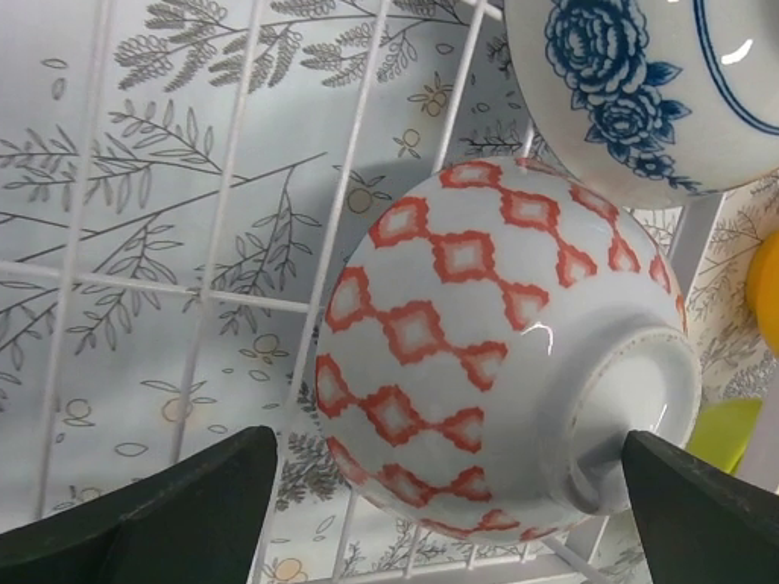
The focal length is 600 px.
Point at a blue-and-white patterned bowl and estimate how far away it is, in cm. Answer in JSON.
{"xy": [668, 102], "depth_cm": 14.1}
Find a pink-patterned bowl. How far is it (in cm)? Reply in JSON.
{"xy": [503, 337], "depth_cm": 12.5}
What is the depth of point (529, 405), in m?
0.127
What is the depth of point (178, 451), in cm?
18.9
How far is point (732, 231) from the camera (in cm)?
31.2
